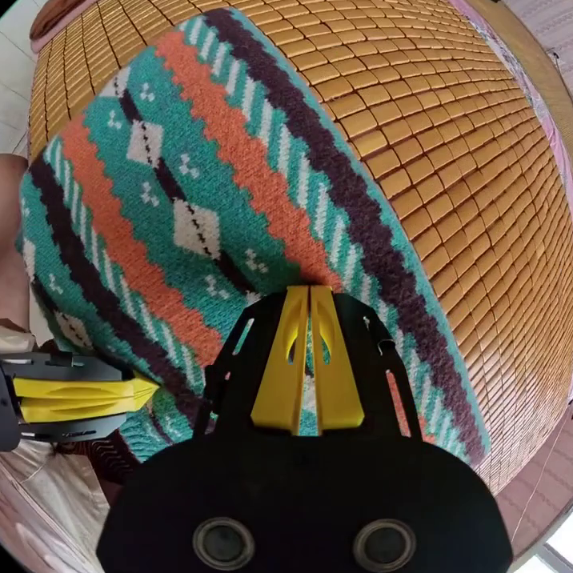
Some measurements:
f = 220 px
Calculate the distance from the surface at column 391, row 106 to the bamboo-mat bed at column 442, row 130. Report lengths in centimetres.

6.8

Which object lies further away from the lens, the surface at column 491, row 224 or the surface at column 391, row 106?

surface at column 491, row 224

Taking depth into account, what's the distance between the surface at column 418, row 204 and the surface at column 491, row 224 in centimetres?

12.0

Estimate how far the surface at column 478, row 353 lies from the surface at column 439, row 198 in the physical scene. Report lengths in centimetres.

19.7

